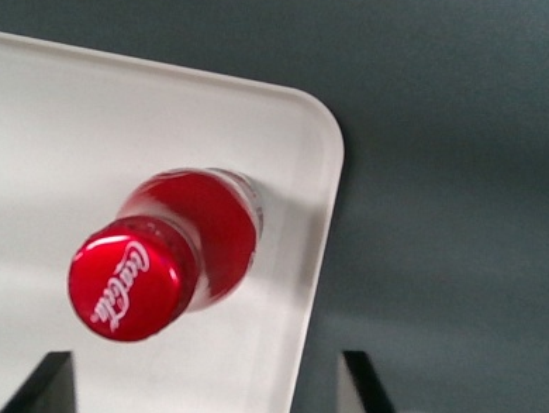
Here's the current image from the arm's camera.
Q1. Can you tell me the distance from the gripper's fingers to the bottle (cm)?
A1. About 4.7 cm

